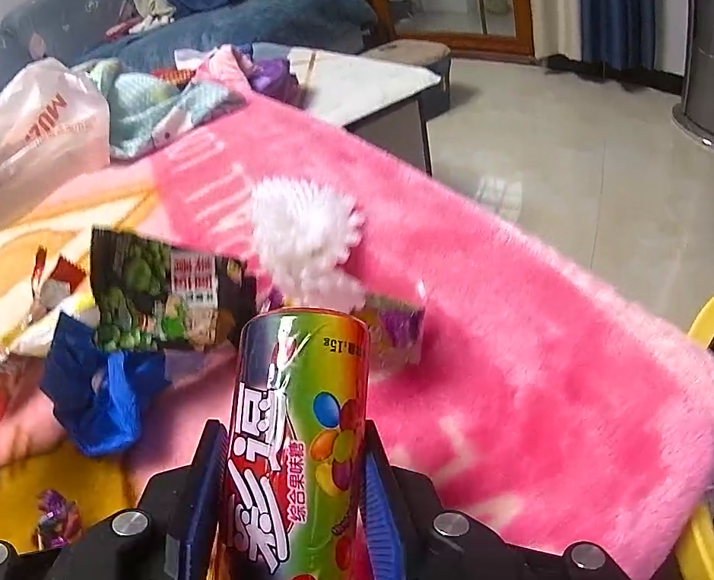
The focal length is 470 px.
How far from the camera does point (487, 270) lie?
22.8 centimetres

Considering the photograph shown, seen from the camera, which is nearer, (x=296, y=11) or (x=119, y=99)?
(x=119, y=99)

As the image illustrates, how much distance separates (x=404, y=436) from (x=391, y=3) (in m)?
2.588

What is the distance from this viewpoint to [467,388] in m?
0.183

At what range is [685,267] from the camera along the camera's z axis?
93.2 cm

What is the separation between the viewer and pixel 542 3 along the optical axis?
60.78 inches

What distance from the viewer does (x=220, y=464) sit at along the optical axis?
98 mm

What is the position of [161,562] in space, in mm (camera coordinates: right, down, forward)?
(-32, 47, 65)

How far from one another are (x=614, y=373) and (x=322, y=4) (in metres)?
2.030

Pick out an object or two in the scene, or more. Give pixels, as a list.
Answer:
- bin [705, 322]

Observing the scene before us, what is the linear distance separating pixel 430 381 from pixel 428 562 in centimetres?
12.0

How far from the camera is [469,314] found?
211 mm

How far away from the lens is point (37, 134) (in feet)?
0.503

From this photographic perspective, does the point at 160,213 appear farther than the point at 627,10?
No

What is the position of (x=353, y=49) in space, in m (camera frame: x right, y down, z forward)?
(0.019, -1.151, 2.025)

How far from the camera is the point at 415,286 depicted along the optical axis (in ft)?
0.754

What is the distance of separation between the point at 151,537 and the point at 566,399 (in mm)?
157

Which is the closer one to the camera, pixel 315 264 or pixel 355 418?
pixel 355 418
